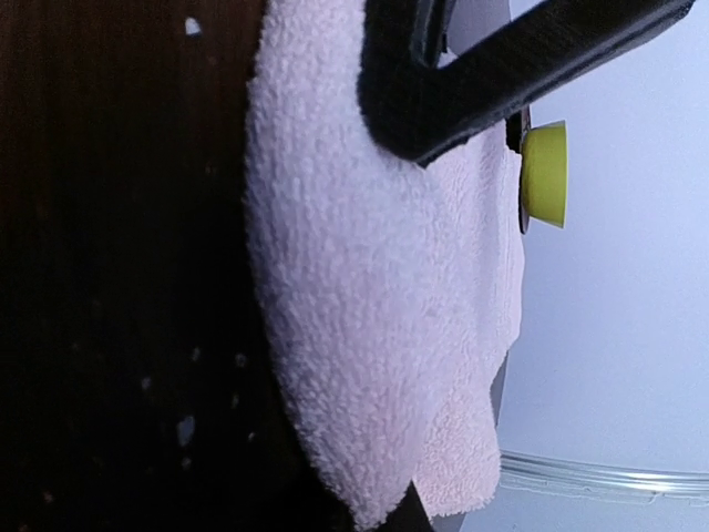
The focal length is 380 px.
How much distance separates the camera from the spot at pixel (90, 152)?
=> Along the camera's viewing axis, the spot at pixel (90, 152) is 1.3 inches out.
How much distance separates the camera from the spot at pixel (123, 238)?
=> Along the camera's viewing axis, the spot at pixel (123, 238) is 1.6 inches out.
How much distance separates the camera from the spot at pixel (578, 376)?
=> Along the camera's viewing axis, the spot at pixel (578, 376) is 20.5 inches out.
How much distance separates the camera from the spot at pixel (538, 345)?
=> Along the camera's viewing axis, the spot at pixel (538, 345) is 21.4 inches out.
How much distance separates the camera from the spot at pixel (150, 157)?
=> Along the camera's viewing axis, the spot at pixel (150, 157) is 1.6 inches out.
